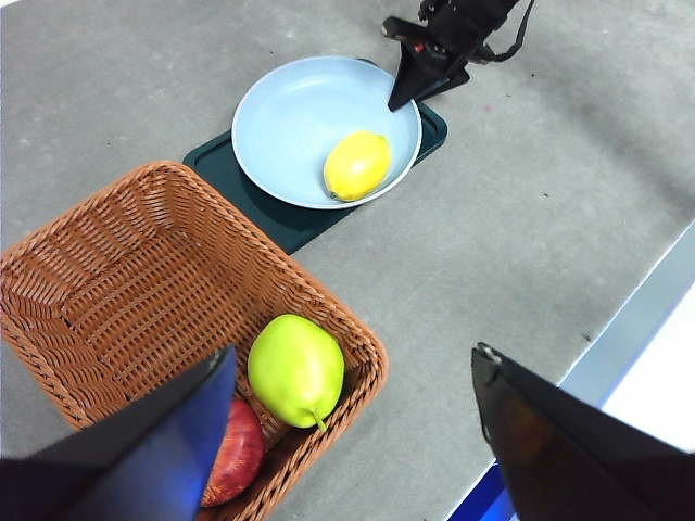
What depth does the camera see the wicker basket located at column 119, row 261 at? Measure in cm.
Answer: ~46.1 centimetres
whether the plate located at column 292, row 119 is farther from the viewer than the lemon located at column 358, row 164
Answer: yep
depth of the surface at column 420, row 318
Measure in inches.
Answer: ~18.2 inches
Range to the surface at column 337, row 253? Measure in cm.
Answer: ~49.2 centimetres
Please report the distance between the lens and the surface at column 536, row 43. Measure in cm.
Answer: ~66.6 centimetres
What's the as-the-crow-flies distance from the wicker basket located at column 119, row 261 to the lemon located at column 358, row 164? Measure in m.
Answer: ~0.242 metres
